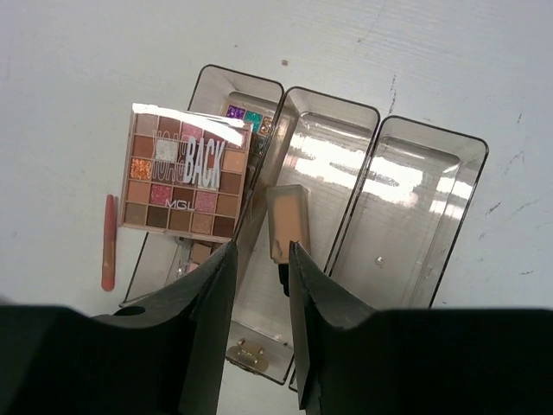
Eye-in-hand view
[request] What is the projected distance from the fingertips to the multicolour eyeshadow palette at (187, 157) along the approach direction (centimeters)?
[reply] 13.4
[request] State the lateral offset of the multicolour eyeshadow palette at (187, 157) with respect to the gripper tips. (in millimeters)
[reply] 70 left
